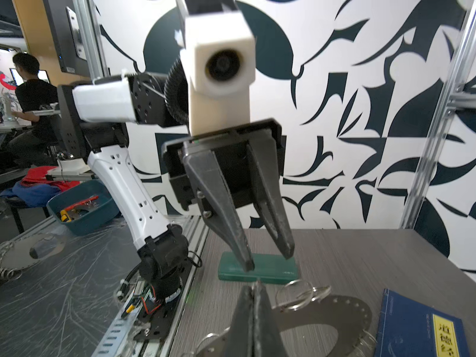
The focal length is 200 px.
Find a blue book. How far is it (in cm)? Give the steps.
Pixel: (419, 331)
Opposite edges: (379, 322), (462, 322)
Size in the image = 462 - 379 = 83 px
Actual size ≈ 16.0 cm
Distance = focal length × actual size / size in the image = 200 × 16.0 / 83 = 38.6 cm
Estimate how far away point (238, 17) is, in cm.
10.6
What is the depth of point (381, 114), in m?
0.63
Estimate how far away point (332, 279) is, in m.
0.50
